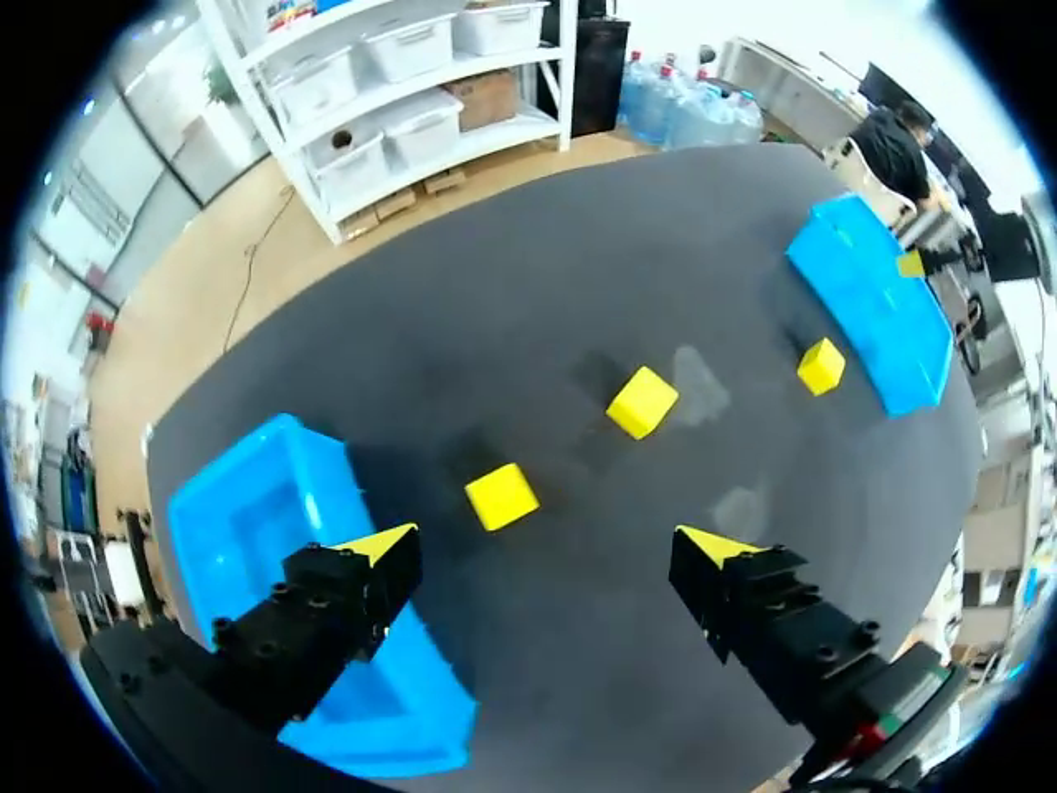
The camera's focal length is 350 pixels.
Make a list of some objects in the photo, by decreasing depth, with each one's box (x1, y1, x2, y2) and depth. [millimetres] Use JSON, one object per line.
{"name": "brown cardboard box", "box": [373, 188, 416, 221], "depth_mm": 1194}
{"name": "white metal shelf", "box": [329, 104, 562, 223], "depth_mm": 1179}
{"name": "white storage bin", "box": [307, 129, 390, 202], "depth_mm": 904}
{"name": "yellow cube", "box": [798, 339, 846, 396], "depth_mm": 220}
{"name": "yellow cube", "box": [606, 367, 679, 439], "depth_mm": 207}
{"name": "yellow cube", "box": [466, 463, 540, 532], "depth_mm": 192}

